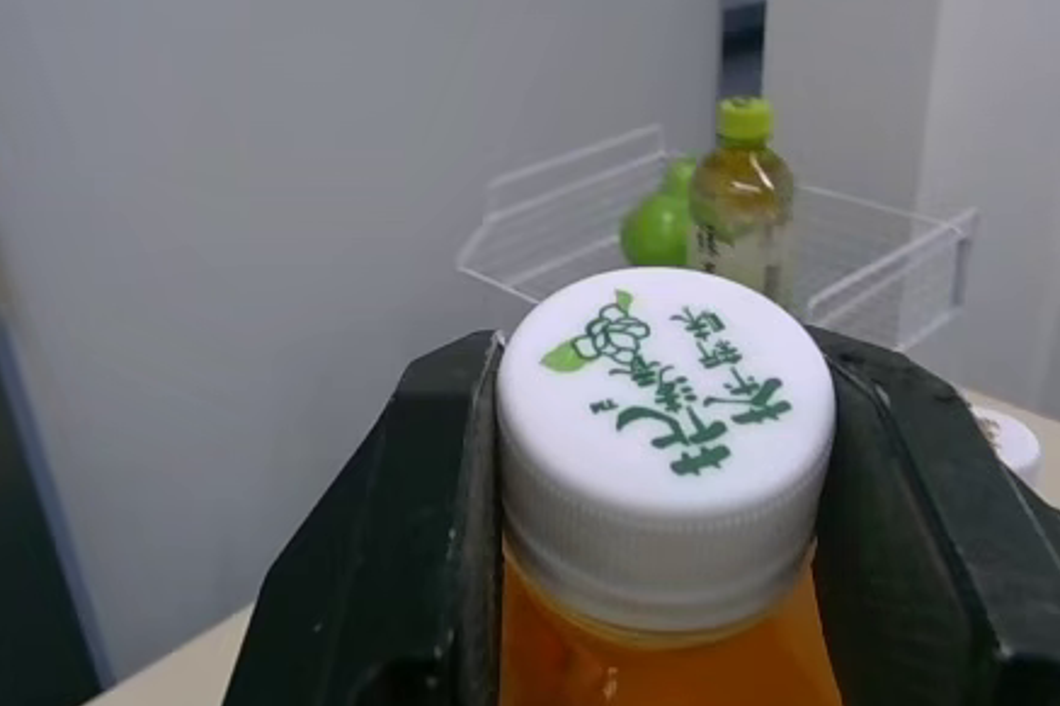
**Question:** If y increases upward from the bottom of the image, is the y of the white cap @ (665,403) minus the y of the lime cap @ (745,117) positive or negative?
**Answer:** Negative.

**Question:** If the image were displayed upside down on a monitor, which of the lime cap @ (745,117) or the white cap @ (665,403) would a viewer see further up the screen?
**Answer:** The white cap.

